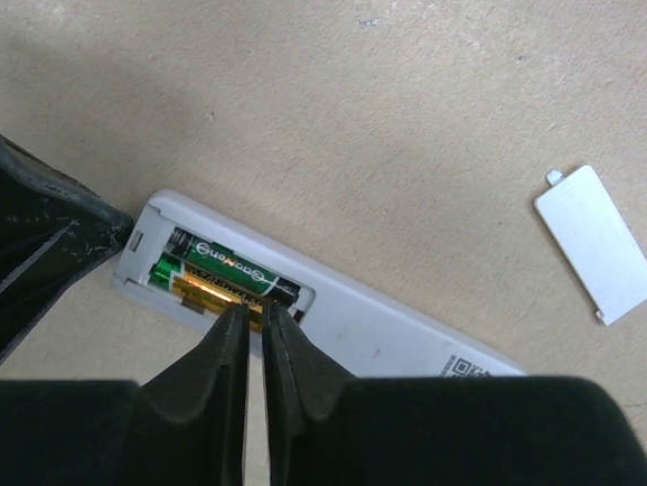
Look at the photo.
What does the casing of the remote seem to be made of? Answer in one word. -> Plastic
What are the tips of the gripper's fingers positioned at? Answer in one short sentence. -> The fingertips are at the end of a battery in the open compartment.
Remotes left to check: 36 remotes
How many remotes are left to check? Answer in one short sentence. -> There are 36 remotes left to check.
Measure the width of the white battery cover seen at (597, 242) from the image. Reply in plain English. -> Approximately 1.0 in.
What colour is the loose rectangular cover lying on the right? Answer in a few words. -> It is white.
